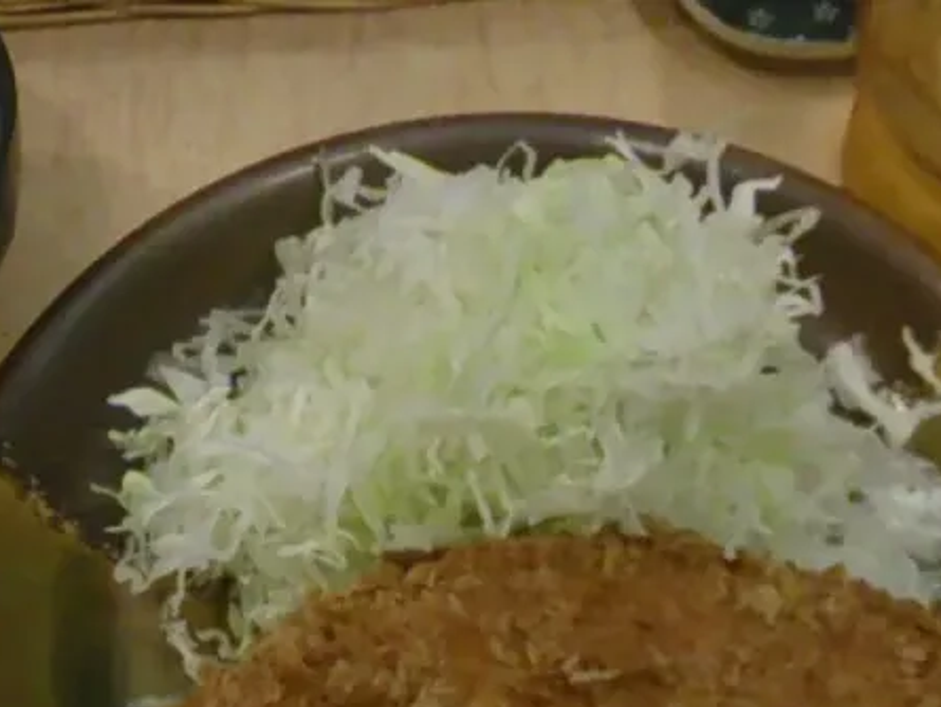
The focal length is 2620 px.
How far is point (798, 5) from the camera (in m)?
0.622
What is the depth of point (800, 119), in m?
0.621
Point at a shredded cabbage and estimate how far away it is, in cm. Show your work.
Position in the image: (529, 396)
Endpoints: (123, 409), (935, 377)
Size in the image = √((935 − 123)² + (409 − 377)²) = 813 px
Actual size ≈ 16.8 cm
Distance from the camera = focal length × actual size ÷ size in the image = 2620 × 16.8 ÷ 813 = 54.1 cm
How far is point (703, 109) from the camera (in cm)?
62.2
